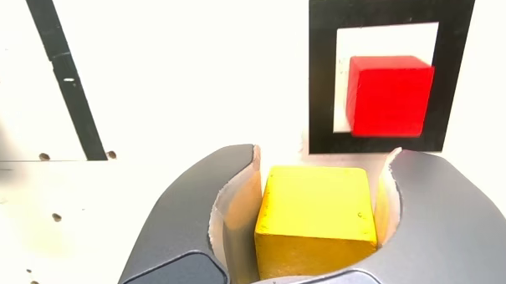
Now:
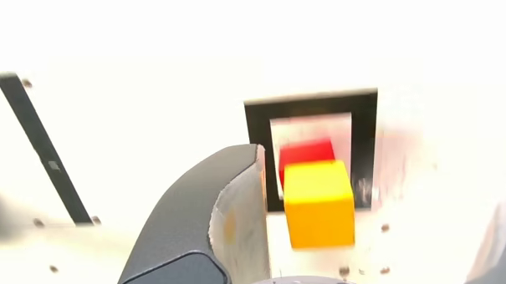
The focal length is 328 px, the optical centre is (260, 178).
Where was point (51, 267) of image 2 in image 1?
[55, 216]
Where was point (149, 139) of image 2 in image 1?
[188, 47]
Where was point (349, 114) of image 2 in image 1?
[435, 23]
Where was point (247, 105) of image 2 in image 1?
[313, 4]
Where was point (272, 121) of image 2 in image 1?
[339, 30]
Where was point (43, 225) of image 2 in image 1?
[49, 160]
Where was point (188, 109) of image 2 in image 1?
[241, 7]
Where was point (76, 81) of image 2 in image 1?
out of view
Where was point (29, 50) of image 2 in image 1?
out of view
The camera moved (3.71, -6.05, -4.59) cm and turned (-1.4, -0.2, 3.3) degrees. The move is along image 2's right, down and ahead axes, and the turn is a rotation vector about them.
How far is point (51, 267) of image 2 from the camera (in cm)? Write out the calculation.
Same point in image 1: (55, 216)
Lens distortion: small
Corrected for the turn = (55, 216) rotated by (1.4, 0.2, -3.3) degrees = (59, 219)
Disparity in y = 219 - 267 = -48 px
Pixels from centre = 219 - 178 = 41 px
Depth = (focal length · move down - pixels from centre · move ahead) / disparity = (328 · (-6.05) - 41 · (-4.59)) / (-48) = (-1984.4 - (-188.19)) / (-48) = -1796.21 / (-48) = 37.4 cm
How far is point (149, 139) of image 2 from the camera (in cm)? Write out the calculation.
Same point in image 1: (188, 47)
Lens distortion: small
Corrected for the turn = (188, 47) rotated by (1.4, 0.2, -3.3) degrees = (181, 42)
Disparity in y = 42 - 139 = -97 px
Pixels from centre = 42 - 178 = -136 px
Depth = (focal length · move down - pixels from centre · move ahead) / disparity = (328 · (-6.05) - (-136) · (-4.59)) / (-97) = (-1984.4 - 624.24) / (-97) = -2608.64 / (-97) = 26.9 cm
